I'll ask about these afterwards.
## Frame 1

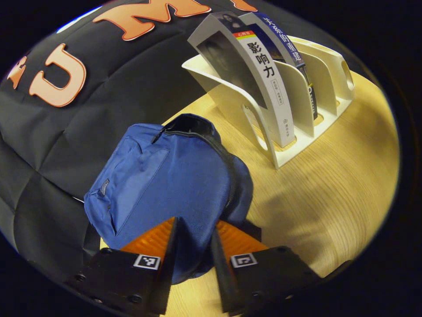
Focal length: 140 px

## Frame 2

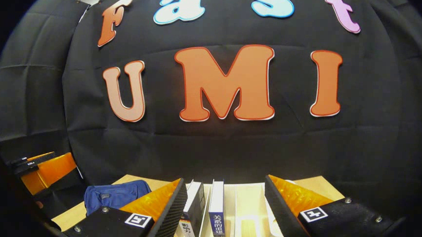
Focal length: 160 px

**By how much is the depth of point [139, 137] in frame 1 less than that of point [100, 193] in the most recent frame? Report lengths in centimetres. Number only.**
11.9

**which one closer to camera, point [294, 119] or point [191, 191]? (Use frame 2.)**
point [191, 191]

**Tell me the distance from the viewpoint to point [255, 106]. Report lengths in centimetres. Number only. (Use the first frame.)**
13.9

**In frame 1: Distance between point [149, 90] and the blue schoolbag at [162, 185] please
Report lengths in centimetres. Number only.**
46.6

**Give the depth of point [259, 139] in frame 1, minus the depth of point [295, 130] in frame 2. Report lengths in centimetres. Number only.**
-33.9

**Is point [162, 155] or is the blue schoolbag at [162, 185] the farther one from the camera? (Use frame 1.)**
point [162, 155]

